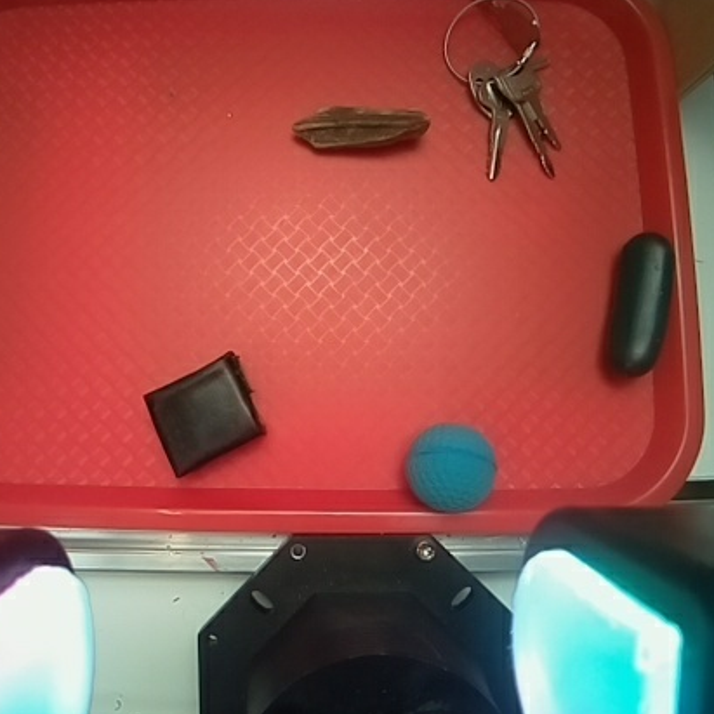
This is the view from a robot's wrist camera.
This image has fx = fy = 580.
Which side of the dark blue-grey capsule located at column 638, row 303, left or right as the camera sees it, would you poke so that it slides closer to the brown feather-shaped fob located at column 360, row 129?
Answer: right
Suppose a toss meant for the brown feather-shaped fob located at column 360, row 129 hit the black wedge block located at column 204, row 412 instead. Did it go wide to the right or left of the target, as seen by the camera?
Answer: left
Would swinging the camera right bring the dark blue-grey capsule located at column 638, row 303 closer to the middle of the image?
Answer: yes
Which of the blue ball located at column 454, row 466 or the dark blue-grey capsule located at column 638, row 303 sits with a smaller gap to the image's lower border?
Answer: the blue ball
